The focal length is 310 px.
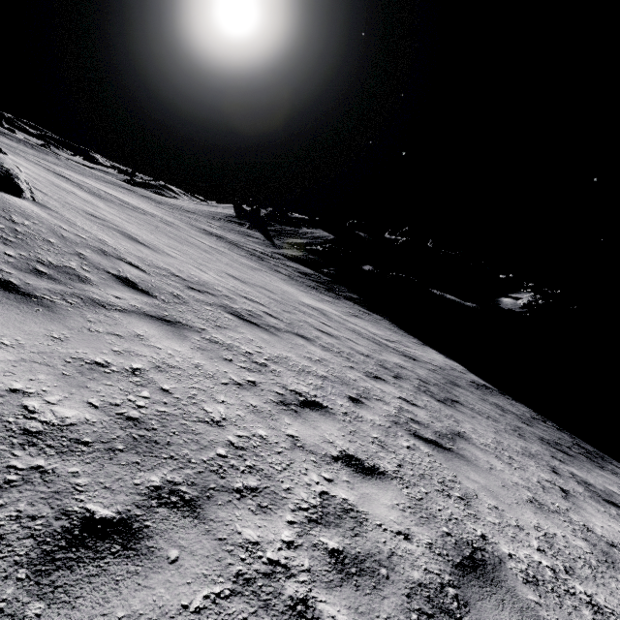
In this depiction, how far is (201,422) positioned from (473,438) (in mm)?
6266

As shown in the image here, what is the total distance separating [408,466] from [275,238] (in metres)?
39.2

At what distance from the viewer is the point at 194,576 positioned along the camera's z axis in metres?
1.40

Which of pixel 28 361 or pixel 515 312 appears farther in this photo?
pixel 515 312

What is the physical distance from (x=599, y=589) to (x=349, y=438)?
283 centimetres

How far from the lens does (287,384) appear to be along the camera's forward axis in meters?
4.22

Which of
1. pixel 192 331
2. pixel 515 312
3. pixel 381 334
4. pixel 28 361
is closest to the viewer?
pixel 28 361

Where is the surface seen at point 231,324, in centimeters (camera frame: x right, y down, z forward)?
(-146, 26, 573)

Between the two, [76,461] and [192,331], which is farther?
[192,331]

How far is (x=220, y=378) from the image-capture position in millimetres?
3340

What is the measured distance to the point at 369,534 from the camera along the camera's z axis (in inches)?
88.1

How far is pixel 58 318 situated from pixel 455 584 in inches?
152

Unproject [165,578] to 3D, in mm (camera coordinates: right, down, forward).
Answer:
(-624, 1159, 1336)

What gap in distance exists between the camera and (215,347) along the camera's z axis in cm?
416

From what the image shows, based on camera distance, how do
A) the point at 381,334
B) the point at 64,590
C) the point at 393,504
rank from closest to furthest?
the point at 64,590 → the point at 393,504 → the point at 381,334

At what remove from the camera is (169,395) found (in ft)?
8.38

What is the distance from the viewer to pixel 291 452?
2.71 meters

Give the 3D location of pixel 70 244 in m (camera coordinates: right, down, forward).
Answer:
(-3.58, -0.98, 4.62)

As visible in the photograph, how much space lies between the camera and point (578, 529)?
175 inches

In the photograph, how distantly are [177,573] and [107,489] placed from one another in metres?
0.54

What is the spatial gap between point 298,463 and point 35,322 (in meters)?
2.49

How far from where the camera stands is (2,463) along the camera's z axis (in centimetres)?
142

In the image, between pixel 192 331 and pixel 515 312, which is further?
pixel 515 312
